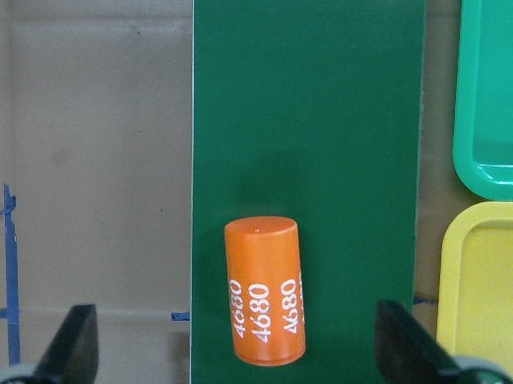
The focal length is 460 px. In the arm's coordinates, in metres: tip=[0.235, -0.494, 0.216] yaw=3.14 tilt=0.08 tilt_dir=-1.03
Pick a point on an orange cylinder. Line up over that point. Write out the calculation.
Orange cylinder: at (262, 242)
Going straight down, the gripper lands at: (228, 240)
Offset right in the image: about 0.020 m
Offset up in the image: about 0.001 m
Image right, in the arm's axes = (cos(yaw), sin(yaw)) = (cos(3.14), sin(3.14)) = (-1.000, 0.002)
Image up, in the arm's axes = (-sin(yaw), cos(yaw)) = (-0.002, -1.000)
Move = offset right * image right + offset up * image up = 0.020 * (-1.000, 0.002) + 0.001 * (-0.002, -1.000) = (-0.020, -0.001) m
New position = tip + move = (0.235, -0.494) + (-0.020, -0.001) = (0.215, -0.495) m
Length of the move = sqrt((-0.020)^2 + (-0.001)^2) = 0.02002 m
Lined up before moving (within 0.02 m)? 0.02002 >= 0.02, so no
